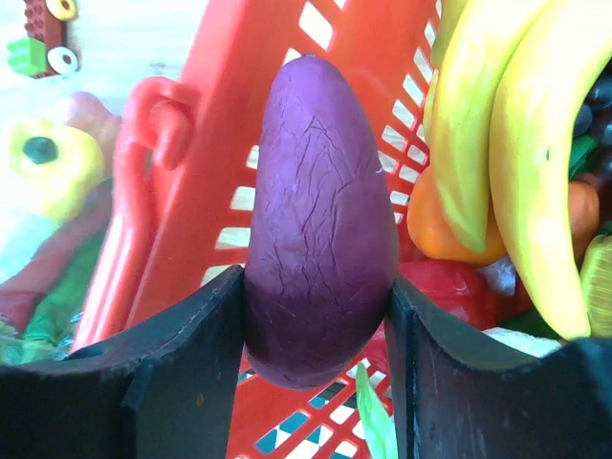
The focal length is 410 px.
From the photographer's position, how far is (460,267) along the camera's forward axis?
23.8 cm

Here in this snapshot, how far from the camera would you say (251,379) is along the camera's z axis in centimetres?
20.1

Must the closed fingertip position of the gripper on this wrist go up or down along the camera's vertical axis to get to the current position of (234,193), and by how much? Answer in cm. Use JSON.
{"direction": "up", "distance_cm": 2.9}

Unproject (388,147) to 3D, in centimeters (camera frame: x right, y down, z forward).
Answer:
(4.8, -4.7, 23.5)

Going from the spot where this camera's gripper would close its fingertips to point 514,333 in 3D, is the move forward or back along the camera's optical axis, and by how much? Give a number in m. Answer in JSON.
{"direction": "forward", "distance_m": 0.038}

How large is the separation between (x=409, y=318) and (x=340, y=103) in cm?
5.9

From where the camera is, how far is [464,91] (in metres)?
0.176

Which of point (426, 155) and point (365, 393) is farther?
point (426, 155)

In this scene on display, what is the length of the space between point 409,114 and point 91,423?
0.221 m

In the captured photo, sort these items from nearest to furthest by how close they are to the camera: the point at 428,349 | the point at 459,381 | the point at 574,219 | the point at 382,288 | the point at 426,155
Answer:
1. the point at 459,381
2. the point at 428,349
3. the point at 382,288
4. the point at 574,219
5. the point at 426,155

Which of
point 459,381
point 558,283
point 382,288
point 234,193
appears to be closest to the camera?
point 459,381

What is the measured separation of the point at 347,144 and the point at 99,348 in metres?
0.073

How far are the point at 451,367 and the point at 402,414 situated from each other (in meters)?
0.056

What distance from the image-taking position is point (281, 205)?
0.111m

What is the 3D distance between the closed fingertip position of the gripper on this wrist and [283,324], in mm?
32

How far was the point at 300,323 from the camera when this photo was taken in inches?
4.70

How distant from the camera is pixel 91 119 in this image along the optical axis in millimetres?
326

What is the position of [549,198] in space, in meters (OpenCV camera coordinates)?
(0.099, -0.013, 0.161)

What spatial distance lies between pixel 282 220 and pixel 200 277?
0.170 feet

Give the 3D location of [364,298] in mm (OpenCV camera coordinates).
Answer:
(17, 20, 118)

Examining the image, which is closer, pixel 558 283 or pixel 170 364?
pixel 170 364

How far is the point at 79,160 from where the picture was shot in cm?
31.6

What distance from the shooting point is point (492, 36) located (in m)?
0.166

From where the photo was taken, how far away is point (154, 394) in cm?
7.6

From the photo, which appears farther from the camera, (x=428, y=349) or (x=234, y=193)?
(x=234, y=193)

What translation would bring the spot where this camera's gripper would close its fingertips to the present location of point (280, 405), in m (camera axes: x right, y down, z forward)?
(-0.017, 0.075, 0.066)
